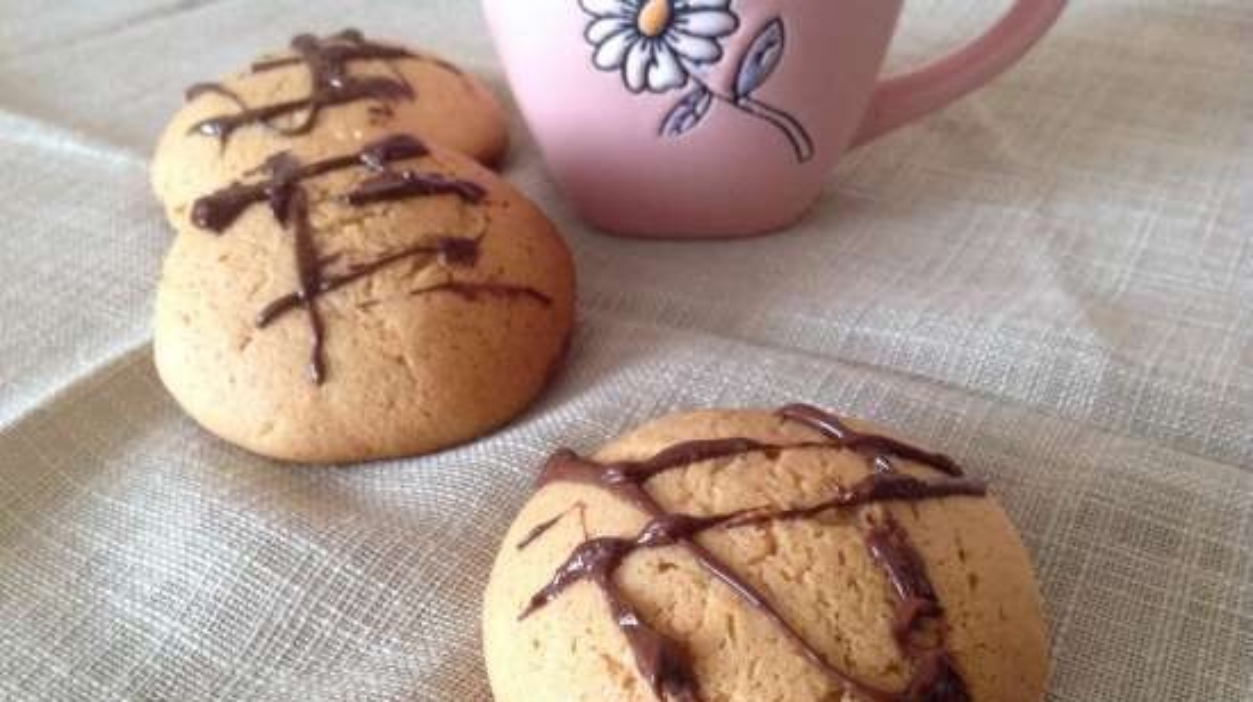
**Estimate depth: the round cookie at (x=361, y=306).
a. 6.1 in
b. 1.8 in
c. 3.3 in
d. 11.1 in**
d. 11.1 in

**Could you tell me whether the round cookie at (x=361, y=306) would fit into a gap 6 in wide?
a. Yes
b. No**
a. Yes

